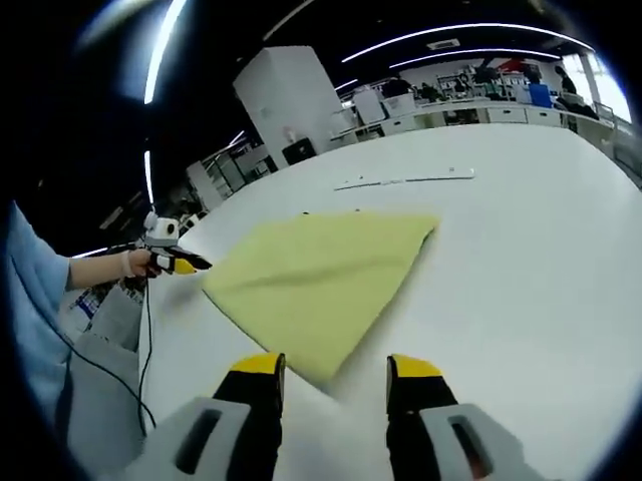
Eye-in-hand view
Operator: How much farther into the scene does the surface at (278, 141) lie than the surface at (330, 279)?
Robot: approximately 2.536 m
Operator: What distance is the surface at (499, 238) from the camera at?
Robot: approximately 0.157 m
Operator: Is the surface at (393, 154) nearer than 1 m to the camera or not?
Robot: yep
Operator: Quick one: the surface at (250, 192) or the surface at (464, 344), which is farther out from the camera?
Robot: the surface at (250, 192)
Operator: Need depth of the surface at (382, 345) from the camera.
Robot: approximately 0.139 m
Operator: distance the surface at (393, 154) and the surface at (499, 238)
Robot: approximately 0.432 m
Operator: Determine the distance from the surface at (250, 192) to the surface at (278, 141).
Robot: approximately 2.190 m
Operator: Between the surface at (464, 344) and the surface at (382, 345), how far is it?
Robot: approximately 0.059 m
